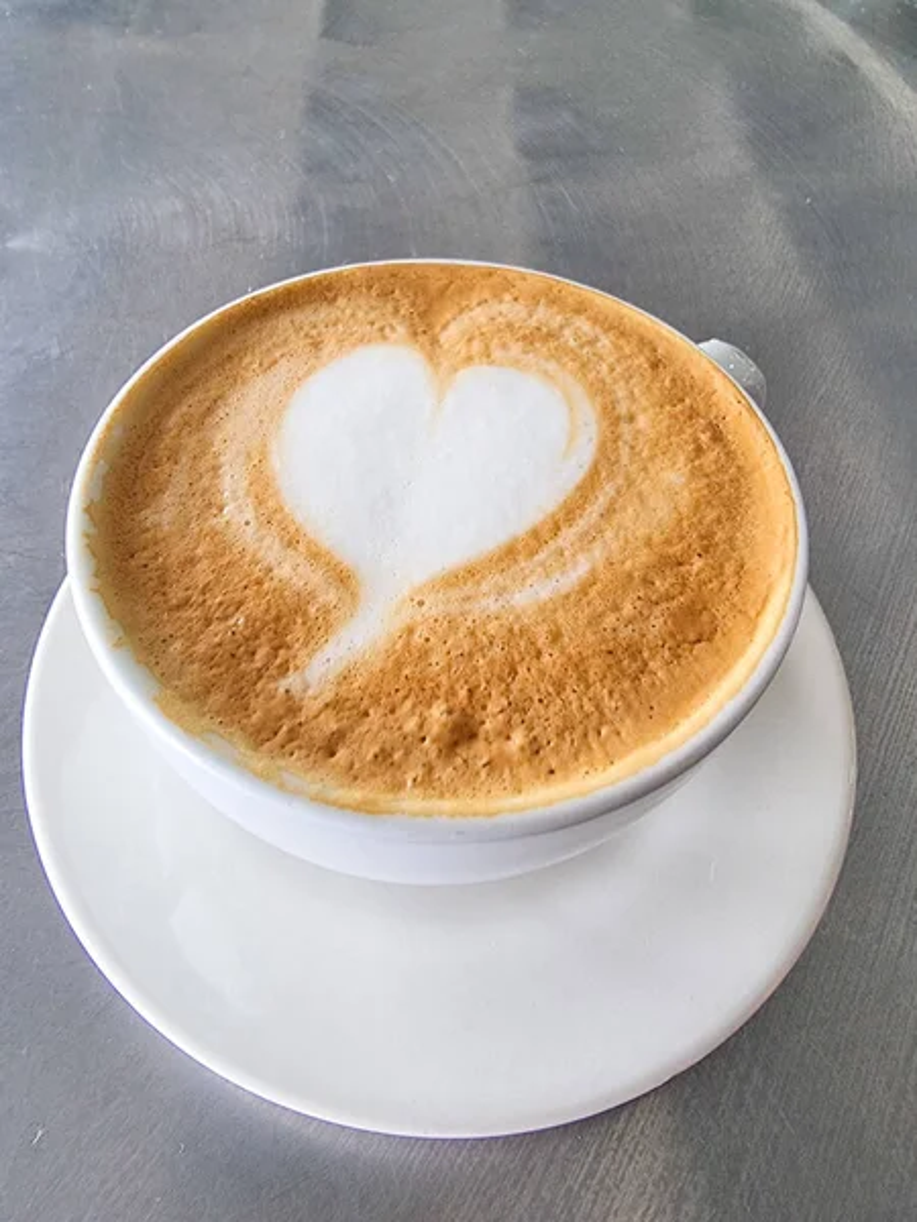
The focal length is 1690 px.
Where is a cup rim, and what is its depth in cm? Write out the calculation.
Position in the image: (408, 825)
Edges: (72, 587), (757, 697)
Apparent span = sqrt((757 - 72)^2 + (697 - 587)^2) = 694 px
Real span: about 10.8 cm
Depth = focal length * real span / apparent span = 1690 * 10.8 / 694 = 26.3 cm
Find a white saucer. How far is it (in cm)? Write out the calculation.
Position in the image: (447, 954)
Edges: (68, 917), (814, 923)
Apparent span = sqrt((814 - 68)^2 + (923 - 917)^2) = 746 px
Real span: about 12.8 cm
Depth = focal length * real span / apparent span = 1690 * 12.8 / 746 = 29.0 cm
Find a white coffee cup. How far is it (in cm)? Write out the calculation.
Position in the image: (404, 834)
Edges: (117, 693), (704, 754)
Apparent span = sqrt((704 - 117)^2 + (754 - 693)^2) = 590 px
Real span: about 9.2 cm
Depth = focal length * real span / apparent span = 1690 * 9.2 / 590 = 26.4 cm
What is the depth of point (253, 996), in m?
0.282
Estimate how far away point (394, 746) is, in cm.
26.7
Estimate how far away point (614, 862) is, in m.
0.301
